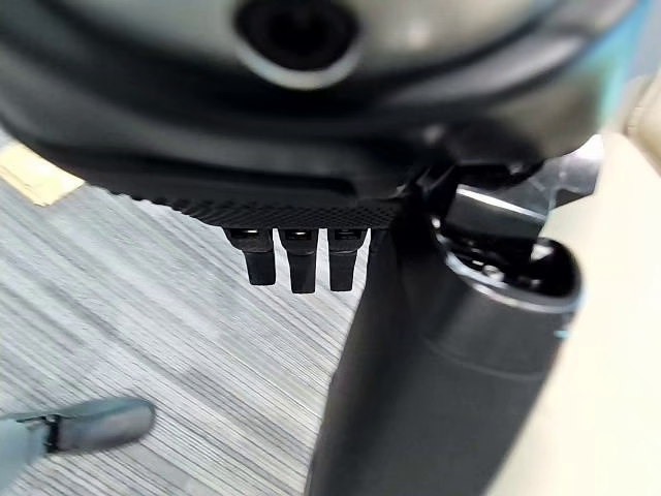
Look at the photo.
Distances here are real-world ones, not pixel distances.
Between the spot at pixel (332, 200) and the spot at pixel (32, 53), the distance is 5 cm.
From where the picture was taken, the spot at pixel (32, 53) is about 4 cm away.
Between the spot at pixel (52, 172) and the spot at pixel (332, 200), the lens is nearest to the spot at pixel (332, 200).
The vector from the spot at pixel (260, 370) to the spot at pixel (33, 456) has a length of 34 cm.
The spot at pixel (68, 185) appears at a camera distance of 56 cm.
The spot at pixel (344, 238) appears at a camera distance of 12 cm.
